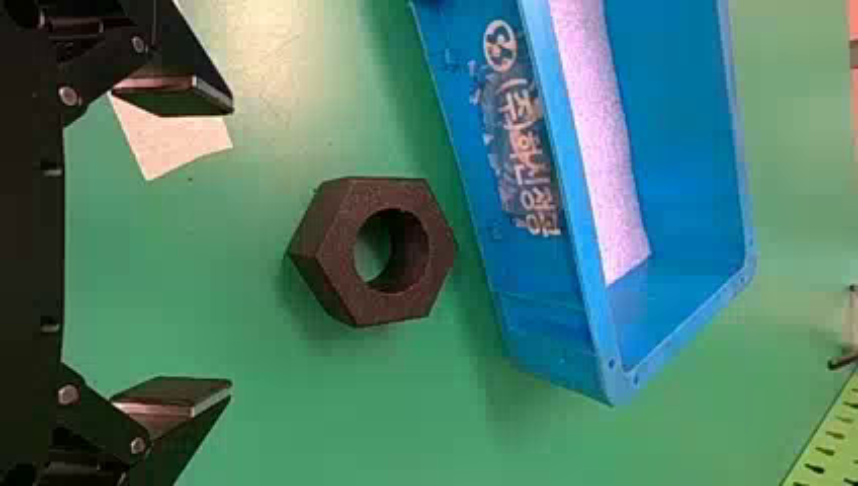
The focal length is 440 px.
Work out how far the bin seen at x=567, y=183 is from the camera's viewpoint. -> 26 cm, roughly.
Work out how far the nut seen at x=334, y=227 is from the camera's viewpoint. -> 24 cm, roughly.
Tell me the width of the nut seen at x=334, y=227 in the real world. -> That'd be about 10 cm.
